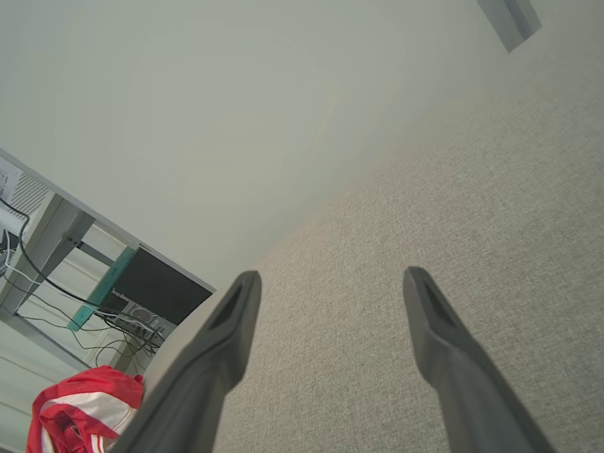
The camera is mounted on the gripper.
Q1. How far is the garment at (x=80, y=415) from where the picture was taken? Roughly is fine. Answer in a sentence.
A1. The garment at (x=80, y=415) is at a depth of 49 cm.

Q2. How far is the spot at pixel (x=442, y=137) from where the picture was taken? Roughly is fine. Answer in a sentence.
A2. The spot at pixel (x=442, y=137) is at a depth of 36 cm.

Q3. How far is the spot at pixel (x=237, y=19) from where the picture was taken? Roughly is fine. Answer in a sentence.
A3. The spot at pixel (x=237, y=19) is at a depth of 67 cm.

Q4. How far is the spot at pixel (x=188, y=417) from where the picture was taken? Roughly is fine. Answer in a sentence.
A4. The spot at pixel (x=188, y=417) is at a depth of 6 cm.

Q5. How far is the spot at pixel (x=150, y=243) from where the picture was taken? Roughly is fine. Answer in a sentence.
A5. The spot at pixel (x=150, y=243) is at a depth of 101 cm.

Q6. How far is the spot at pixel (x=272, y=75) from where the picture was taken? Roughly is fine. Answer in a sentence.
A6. The spot at pixel (x=272, y=75) is at a depth of 71 cm.

